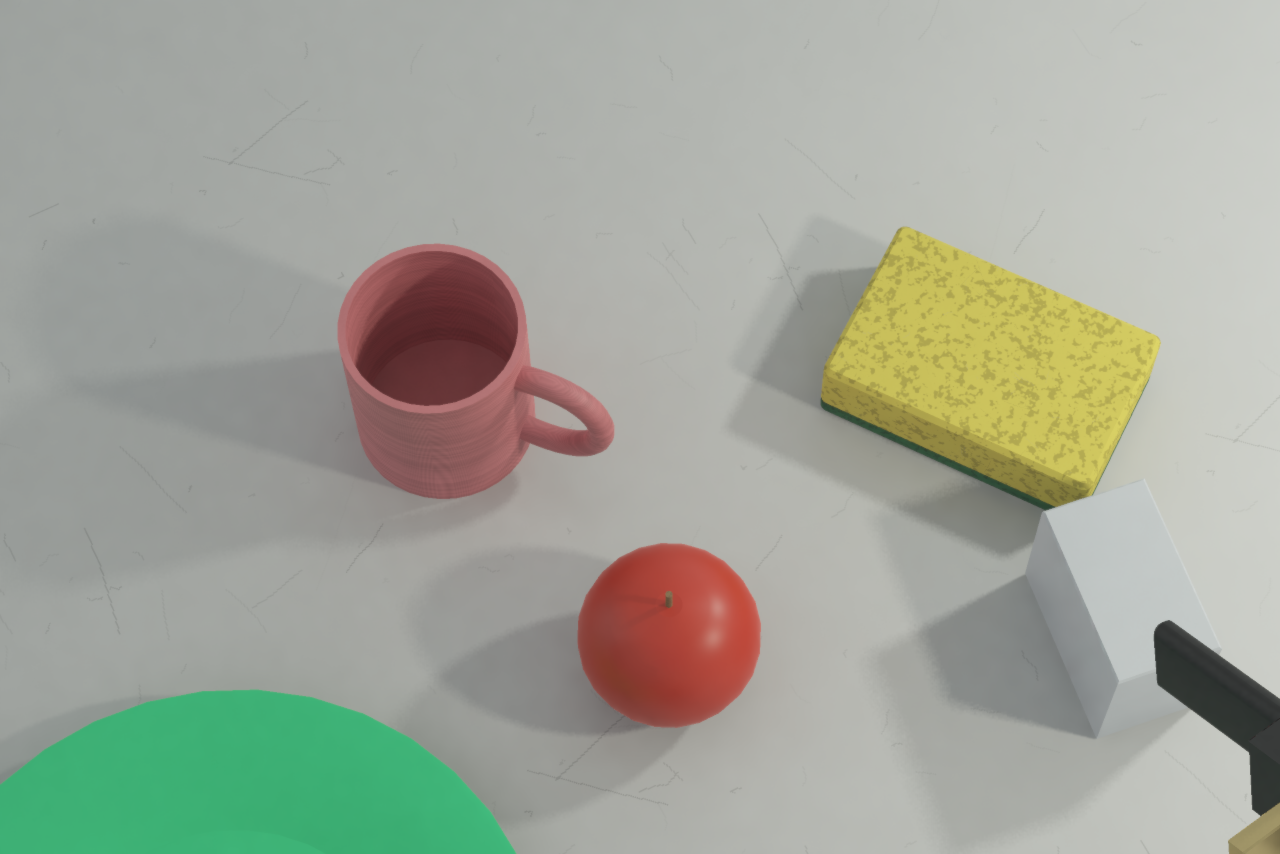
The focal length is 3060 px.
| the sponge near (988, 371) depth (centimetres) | 115.3 |
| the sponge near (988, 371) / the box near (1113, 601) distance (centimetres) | 11.3 |
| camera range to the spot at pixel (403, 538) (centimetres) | 116.4 |
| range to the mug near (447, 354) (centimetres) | 119.2 |
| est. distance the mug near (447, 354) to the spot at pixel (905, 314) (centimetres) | 17.9 |
